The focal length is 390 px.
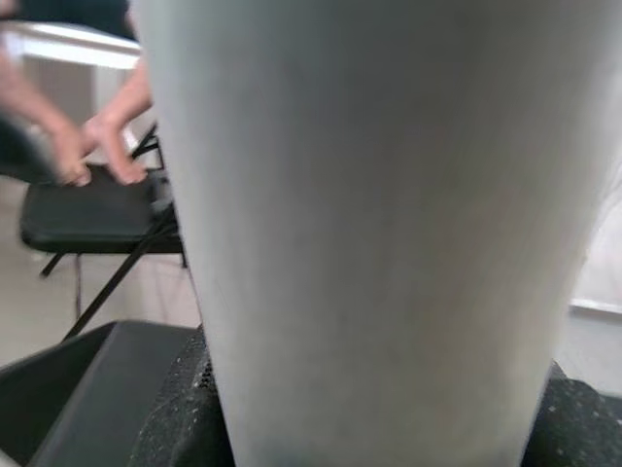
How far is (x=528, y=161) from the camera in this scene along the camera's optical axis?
44 mm

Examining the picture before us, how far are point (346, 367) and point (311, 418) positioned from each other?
12 millimetres

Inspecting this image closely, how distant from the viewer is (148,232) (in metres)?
0.87

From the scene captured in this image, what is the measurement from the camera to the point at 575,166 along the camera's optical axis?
4.6cm

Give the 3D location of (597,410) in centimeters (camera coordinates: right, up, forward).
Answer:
(4.6, -2.8, 6.4)

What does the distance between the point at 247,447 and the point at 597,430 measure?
54 mm

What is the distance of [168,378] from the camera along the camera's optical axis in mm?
69

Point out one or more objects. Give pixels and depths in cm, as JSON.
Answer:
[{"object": "leg", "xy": [370, 233], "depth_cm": 4.7}]

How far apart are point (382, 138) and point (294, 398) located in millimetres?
40

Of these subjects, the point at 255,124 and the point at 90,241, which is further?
the point at 90,241

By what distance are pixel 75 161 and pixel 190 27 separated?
1.04 meters

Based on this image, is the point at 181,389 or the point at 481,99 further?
the point at 181,389

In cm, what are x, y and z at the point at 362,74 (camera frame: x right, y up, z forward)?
(0.5, 1.6, 4.0)

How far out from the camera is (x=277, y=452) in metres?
0.06

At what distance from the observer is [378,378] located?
56 millimetres

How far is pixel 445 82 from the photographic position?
40 millimetres

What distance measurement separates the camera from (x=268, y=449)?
0.06 metres

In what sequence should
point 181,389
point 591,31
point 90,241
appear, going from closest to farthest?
point 591,31, point 181,389, point 90,241
